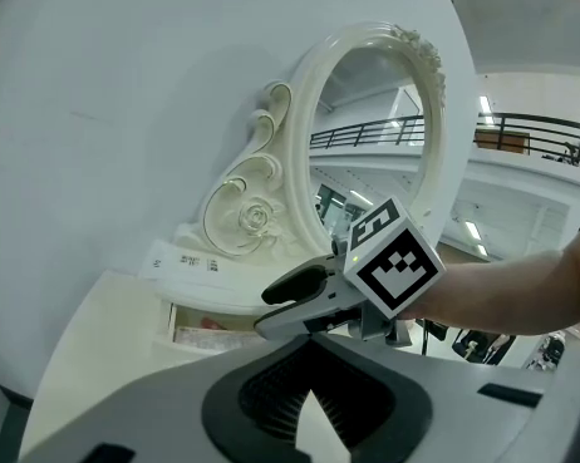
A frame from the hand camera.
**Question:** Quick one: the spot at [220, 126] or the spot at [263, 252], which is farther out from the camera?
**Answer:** The spot at [263, 252]

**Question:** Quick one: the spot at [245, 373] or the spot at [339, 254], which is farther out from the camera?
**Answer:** The spot at [339, 254]

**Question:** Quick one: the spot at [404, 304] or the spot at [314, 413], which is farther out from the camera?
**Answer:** The spot at [314, 413]

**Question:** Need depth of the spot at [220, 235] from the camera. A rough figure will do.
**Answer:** 32 cm

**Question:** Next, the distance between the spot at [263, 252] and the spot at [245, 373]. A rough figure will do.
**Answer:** 31 cm

